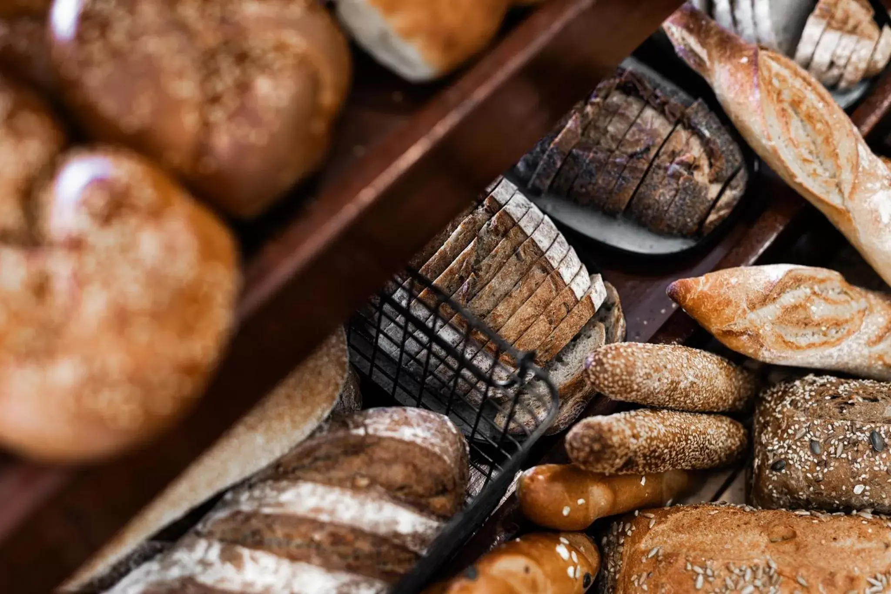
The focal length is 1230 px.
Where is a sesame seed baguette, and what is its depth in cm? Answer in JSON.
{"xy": [655, 442], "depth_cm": 113.4}
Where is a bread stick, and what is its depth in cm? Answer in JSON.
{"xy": [591, 494], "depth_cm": 114.1}
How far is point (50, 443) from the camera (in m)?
0.773
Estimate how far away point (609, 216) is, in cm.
141.2
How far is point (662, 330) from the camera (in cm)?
132.3
